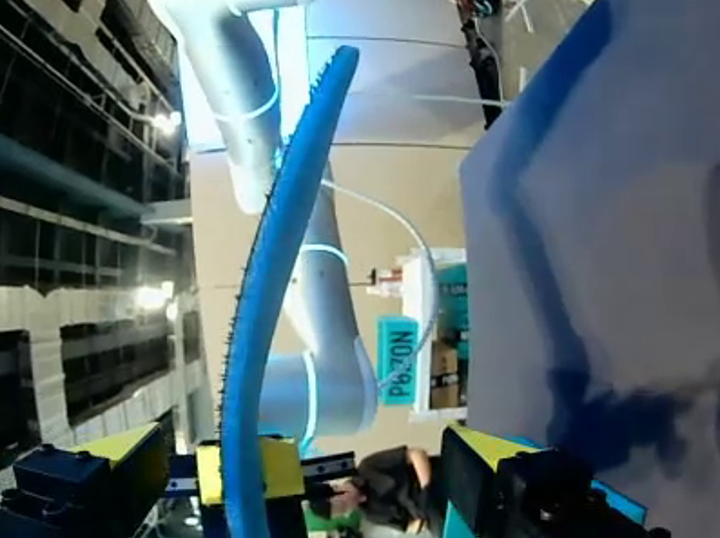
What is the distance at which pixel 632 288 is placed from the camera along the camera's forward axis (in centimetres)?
39.2

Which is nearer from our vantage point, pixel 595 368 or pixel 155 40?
pixel 595 368

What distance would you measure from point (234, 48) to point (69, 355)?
6271mm

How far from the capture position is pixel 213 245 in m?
2.134

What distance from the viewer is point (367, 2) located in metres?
2.169

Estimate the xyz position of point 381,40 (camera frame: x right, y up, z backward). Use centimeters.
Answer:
(18.7, 147.1, -216.5)

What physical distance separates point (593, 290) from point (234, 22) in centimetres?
56.0

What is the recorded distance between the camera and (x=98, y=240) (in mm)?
5453

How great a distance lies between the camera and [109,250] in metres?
5.772

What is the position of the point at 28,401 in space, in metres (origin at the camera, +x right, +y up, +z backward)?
(-4.709, -1.898, -3.725)

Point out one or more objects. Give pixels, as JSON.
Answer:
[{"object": "insole", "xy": [251, 370]}]

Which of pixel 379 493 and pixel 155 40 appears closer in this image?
pixel 379 493

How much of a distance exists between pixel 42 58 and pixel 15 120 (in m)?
1.085

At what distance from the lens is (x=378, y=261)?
2.141 m

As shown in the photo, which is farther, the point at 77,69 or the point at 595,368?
the point at 77,69

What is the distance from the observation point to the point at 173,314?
6957mm

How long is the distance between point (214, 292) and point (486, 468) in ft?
7.519

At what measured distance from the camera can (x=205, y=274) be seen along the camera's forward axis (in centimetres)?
215.8
